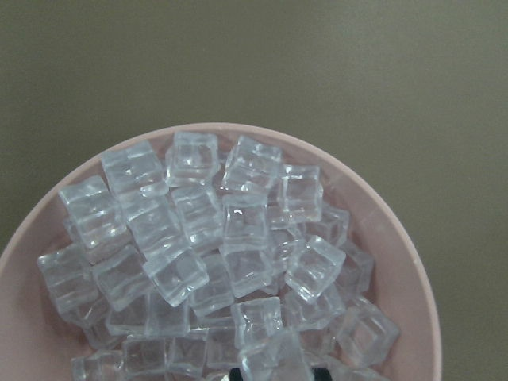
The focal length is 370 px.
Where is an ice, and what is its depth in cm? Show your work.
Location: (314, 266)
Endpoints: (293, 288), (334, 247)
Apparent size = √((334 − 293)² + (288 − 247)²) = 58 px
Physical size ≈ 3.2 cm
Distance from the camera = focal length × physical size / apparent size = 370 × 3.2 / 58 = 20.4 cm
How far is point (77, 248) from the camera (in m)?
0.190
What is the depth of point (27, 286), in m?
0.186
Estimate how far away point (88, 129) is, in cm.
28.2
